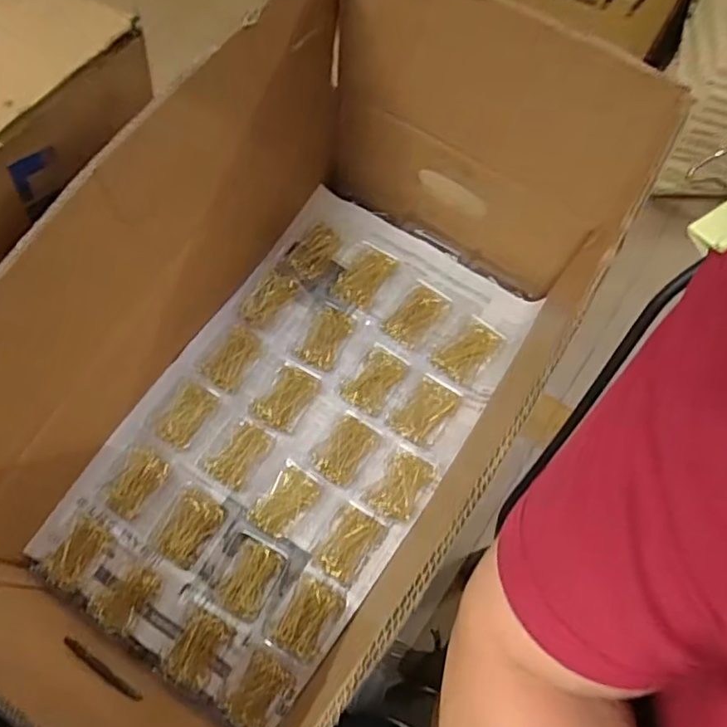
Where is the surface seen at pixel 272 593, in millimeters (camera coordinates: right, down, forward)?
(-93, 236, 581)

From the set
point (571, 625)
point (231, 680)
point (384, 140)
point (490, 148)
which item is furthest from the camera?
point (384, 140)

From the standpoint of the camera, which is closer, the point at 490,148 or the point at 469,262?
the point at 490,148

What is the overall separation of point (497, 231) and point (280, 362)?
29.2 cm

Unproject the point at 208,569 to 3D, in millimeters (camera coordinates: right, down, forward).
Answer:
(-160, 214, 583)

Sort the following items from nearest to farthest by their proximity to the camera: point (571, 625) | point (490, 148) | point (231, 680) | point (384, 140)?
point (571, 625), point (231, 680), point (490, 148), point (384, 140)

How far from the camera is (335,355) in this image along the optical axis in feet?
2.281

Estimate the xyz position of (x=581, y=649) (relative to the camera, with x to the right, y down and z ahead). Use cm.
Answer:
(7.9, 10.4, 21.5)

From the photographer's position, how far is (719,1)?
4.002ft

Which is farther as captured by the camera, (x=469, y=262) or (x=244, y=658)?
(x=469, y=262)

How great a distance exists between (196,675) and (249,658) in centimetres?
5.5

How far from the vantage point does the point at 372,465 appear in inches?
25.80

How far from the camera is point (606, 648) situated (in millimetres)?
208

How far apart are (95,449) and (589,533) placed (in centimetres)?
52.8

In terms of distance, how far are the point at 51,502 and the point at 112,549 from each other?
80mm

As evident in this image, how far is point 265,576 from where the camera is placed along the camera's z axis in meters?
0.572

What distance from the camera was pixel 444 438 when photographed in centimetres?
66.1

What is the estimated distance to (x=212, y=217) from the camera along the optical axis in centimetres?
66.1

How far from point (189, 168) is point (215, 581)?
406 millimetres

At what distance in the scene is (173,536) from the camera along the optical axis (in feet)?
1.917

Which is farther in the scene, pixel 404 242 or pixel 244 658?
pixel 404 242

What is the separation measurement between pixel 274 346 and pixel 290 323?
0.033m

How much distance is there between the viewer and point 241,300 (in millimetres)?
707
